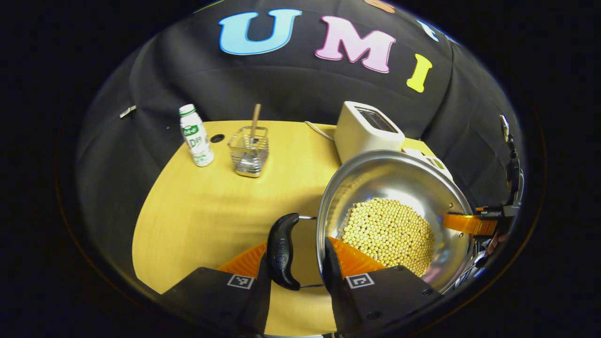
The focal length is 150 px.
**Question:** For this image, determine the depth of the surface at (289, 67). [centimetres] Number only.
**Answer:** 47.6

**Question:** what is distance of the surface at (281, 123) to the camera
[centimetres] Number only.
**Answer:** 61.0

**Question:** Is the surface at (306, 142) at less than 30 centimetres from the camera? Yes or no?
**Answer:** no

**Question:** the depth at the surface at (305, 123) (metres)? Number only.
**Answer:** 0.634

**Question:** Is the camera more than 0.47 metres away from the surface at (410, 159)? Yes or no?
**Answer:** no

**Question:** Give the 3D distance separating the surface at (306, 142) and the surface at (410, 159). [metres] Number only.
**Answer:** 0.369

